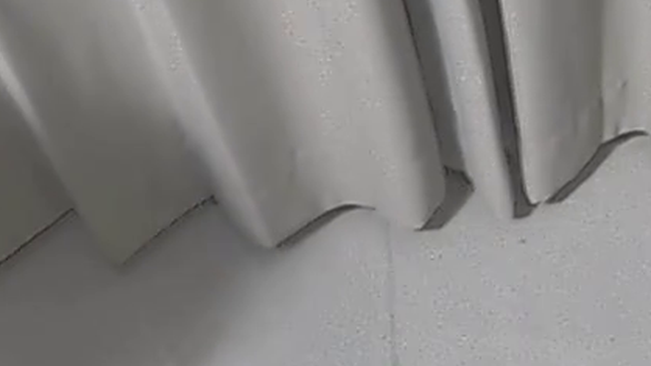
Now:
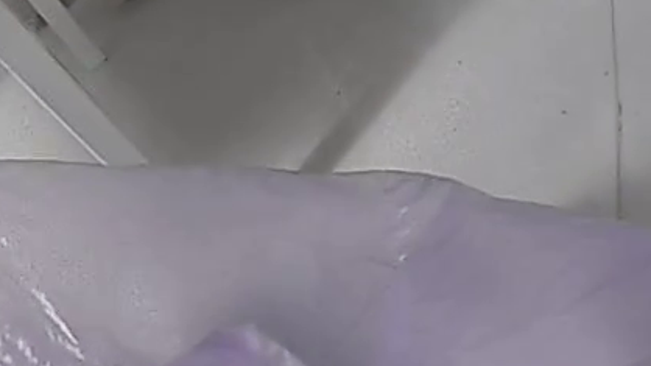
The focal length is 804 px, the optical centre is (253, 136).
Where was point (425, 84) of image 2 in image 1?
[235, 352]
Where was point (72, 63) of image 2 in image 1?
out of view
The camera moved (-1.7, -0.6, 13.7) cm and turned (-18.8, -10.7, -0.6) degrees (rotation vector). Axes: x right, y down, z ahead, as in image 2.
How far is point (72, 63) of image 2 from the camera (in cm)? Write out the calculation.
In image 1: out of view, so can't triangulate
Depth by eye ~ 96.5 cm
